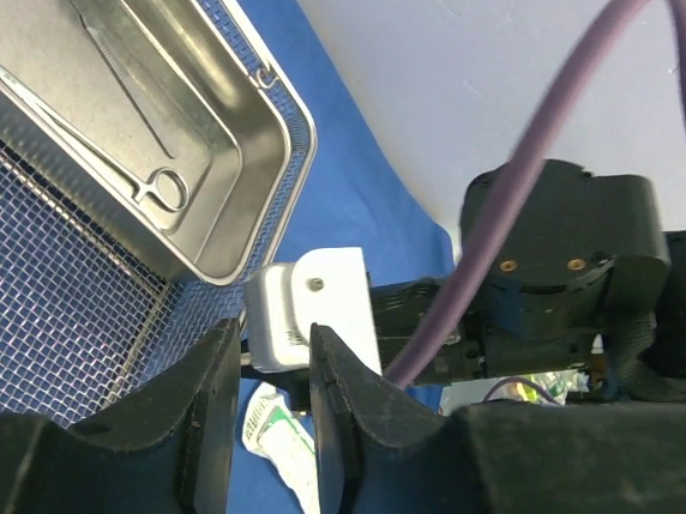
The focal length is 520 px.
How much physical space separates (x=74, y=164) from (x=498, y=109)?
50.3cm

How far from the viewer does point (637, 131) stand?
61.1cm

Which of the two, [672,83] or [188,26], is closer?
[188,26]

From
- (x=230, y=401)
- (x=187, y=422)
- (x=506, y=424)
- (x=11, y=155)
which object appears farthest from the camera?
(x=11, y=155)

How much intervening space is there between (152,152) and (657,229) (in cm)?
28.0

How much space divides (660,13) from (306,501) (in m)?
0.542

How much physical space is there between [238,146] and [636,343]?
0.986 feet

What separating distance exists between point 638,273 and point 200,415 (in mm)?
173

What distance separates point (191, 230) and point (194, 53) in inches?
5.11

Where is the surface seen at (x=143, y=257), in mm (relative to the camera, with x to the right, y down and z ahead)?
(-122, 0, 305)

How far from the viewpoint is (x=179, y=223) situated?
34.6cm

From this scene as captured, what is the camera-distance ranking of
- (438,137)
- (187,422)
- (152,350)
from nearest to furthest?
(187,422), (152,350), (438,137)

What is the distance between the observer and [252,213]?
0.367 m

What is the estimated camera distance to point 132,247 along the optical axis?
11.71 inches

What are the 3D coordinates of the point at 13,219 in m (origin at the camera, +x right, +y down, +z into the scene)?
(-0.171, -0.019, 0.250)

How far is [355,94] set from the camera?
633mm

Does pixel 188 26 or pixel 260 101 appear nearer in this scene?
pixel 188 26

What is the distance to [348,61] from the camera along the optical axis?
60.5 centimetres

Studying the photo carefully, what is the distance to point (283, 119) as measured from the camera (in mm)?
393

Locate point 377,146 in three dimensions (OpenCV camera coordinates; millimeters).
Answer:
(40, -136, 653)

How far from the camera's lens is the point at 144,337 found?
1.015 feet

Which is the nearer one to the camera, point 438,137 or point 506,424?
point 506,424

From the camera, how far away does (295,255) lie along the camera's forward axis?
46.4 cm
